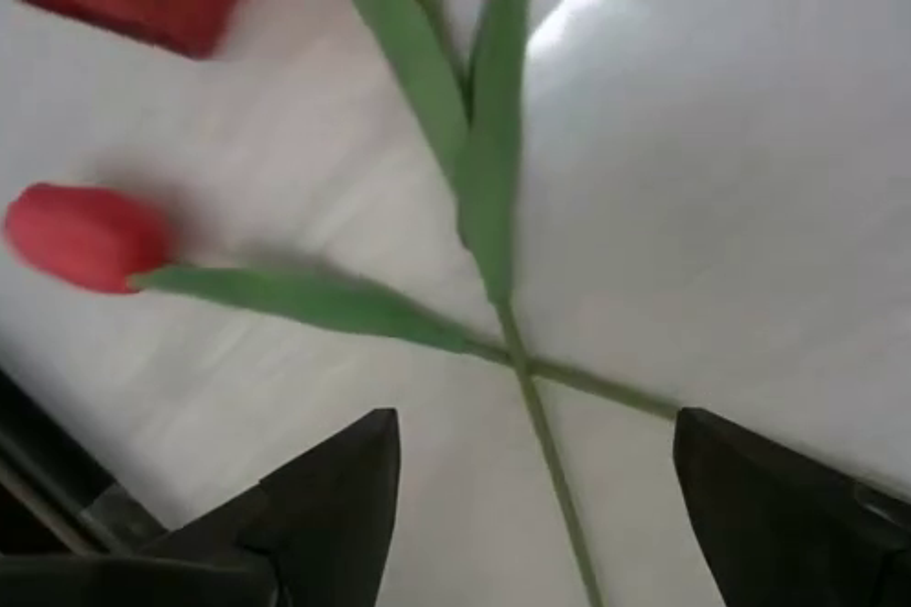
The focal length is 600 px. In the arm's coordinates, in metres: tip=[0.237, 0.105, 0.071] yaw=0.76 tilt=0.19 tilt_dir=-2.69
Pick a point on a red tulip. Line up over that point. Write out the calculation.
Red tulip: pixel (83, 233)
Spot straight below the gripper: (561, 324)
Gap right in the picture ≈ -0.139 m
Gap up in the picture ≈ 0.029 m
Picture right, in the arm's axes = (cos(yaw), sin(yaw)) = (cos(0.76), sin(0.76)) = (0.725, 0.689)
Picture up, in the arm's axes = (-sin(yaw), cos(yaw)) = (-0.689, 0.725)
Move = gap right × picture right + gap up × picture up = -0.139 × (0.725, 0.689) + 0.029 × (-0.689, 0.725) = (-0.121, -0.075) m
Target = tip + move = (0.237, 0.105) + (-0.121, -0.075) = (0.116, 0.030) m
Distance to move = √((-0.121)² + (-0.075)²) = 0.142 m
Lined up to begin with (within 0.02 m)? 0.142 ≥ 0.02, so no
